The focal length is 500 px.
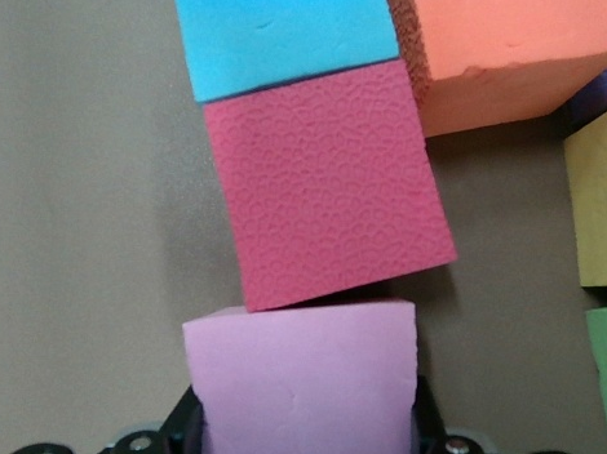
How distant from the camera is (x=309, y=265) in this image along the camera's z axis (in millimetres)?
136

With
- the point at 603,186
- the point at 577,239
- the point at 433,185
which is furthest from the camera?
the point at 577,239

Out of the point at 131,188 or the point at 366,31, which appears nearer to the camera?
the point at 366,31

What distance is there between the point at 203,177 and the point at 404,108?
0.310 ft

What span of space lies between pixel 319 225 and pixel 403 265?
2.5 cm

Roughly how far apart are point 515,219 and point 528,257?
1.6cm

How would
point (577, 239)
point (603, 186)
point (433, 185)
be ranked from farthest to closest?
point (577, 239) > point (603, 186) > point (433, 185)

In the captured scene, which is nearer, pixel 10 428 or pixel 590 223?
pixel 590 223

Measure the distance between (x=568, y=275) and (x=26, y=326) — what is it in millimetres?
212

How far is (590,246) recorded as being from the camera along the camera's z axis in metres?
0.178

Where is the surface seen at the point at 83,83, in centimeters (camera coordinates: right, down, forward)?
(-9.0, -5.9, 21.2)

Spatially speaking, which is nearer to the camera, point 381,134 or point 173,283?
point 381,134

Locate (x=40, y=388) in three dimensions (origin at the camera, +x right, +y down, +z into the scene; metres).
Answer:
(-0.100, 0.062, 0.198)

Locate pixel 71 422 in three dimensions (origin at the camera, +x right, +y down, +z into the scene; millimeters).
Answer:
(-87, 74, 196)

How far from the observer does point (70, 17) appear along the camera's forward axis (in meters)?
0.216

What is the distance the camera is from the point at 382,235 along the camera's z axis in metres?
0.136

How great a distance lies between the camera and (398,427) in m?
0.128

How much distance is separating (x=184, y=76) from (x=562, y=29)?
0.143 m

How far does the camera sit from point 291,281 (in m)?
0.136

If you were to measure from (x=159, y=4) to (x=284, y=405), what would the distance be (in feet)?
0.564

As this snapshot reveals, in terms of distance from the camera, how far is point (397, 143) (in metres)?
0.139

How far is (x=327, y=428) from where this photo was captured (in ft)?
0.425

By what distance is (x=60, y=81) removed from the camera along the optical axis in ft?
0.698
